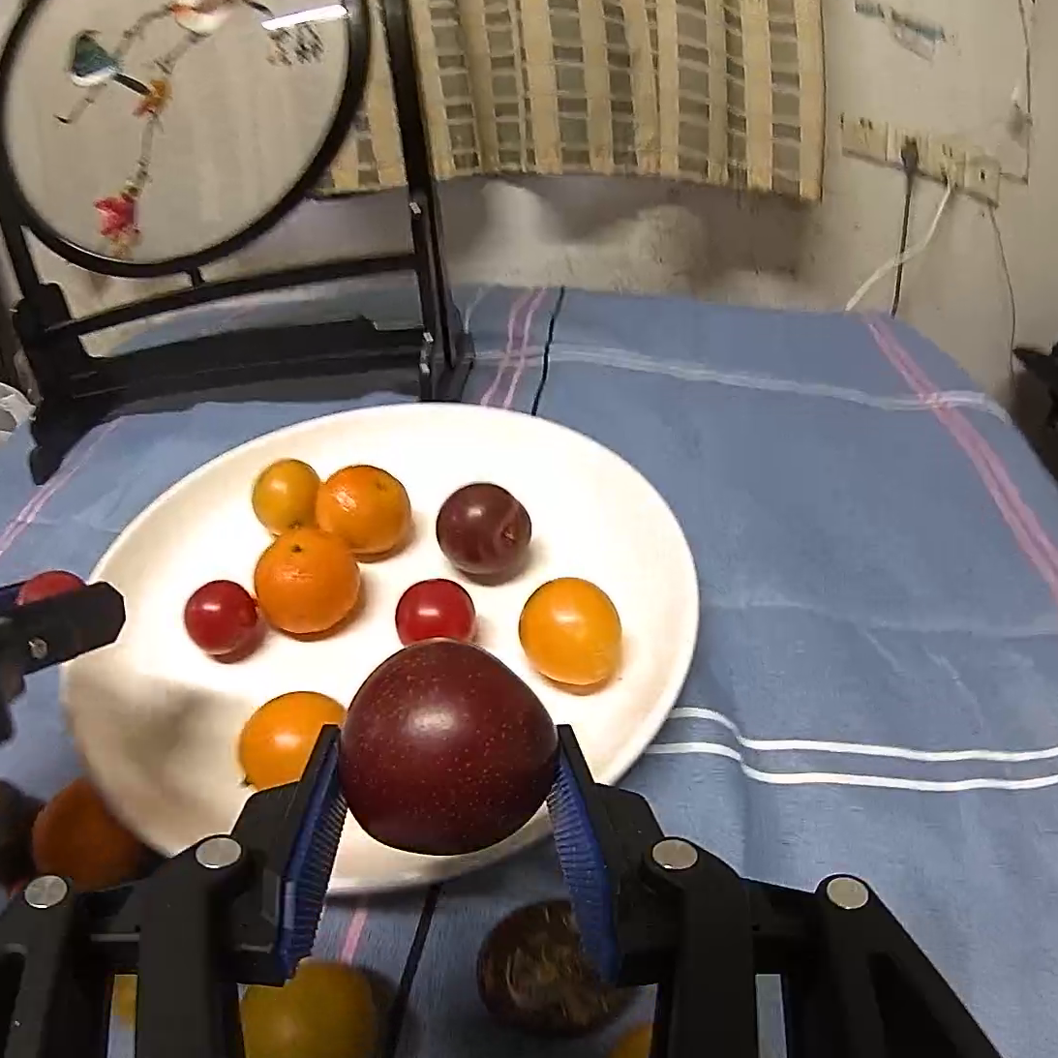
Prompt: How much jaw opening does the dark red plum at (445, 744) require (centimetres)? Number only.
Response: 4

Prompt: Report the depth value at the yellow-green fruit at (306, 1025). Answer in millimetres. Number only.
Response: 114

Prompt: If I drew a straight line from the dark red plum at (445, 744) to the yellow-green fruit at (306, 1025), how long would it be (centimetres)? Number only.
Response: 9

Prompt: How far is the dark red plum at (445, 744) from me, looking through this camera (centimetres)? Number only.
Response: 10

